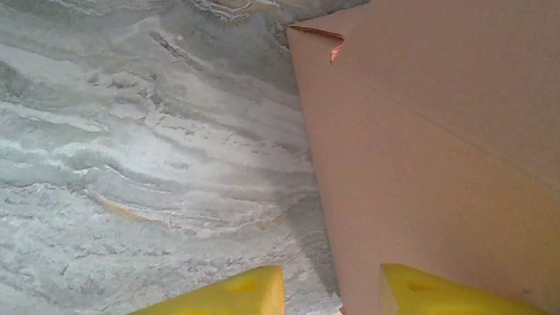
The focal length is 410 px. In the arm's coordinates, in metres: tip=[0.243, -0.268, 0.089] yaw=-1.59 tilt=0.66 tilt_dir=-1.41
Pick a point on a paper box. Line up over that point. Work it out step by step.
Paper box: pixel (479, 109)
Spot straight below the gripper: (204, 175)
Error right in the picture ≈ 0.020 m
Error up in the picture ≈ 0.043 m
Picture right, in the arm's axes = (cos(yaw), sin(yaw)) = (cos(-1.59), sin(-1.59)) = (-0.019, -1.000)
Picture up, in the arm's axes = (-sin(yaw), cos(yaw)) = (1.000, -0.019)
Move = error right × picture right + error up × picture up = 0.020 × (-0.019, -1.000) + 0.043 × (1.000, -0.019) = (0.043, -0.021) m
Goal = tip + move = (0.243, -0.268) + (0.043, -0.021) = (0.286, -0.289) m
Distance to move = √(0.043² + (-0.021)²) = 0.048 m
Lined up already (within 0.02 m)? 0.048 ≥ 0.02, so no
